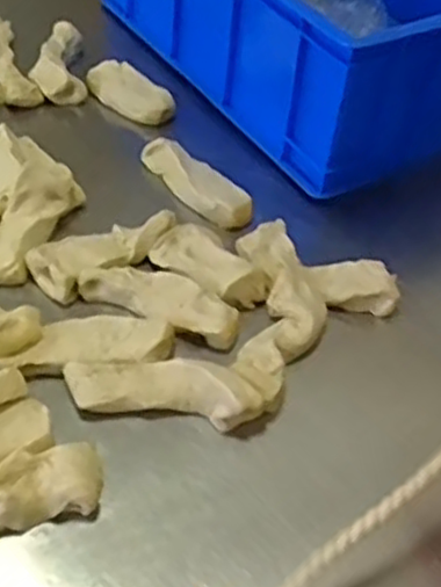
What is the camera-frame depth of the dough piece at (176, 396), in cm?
61.4
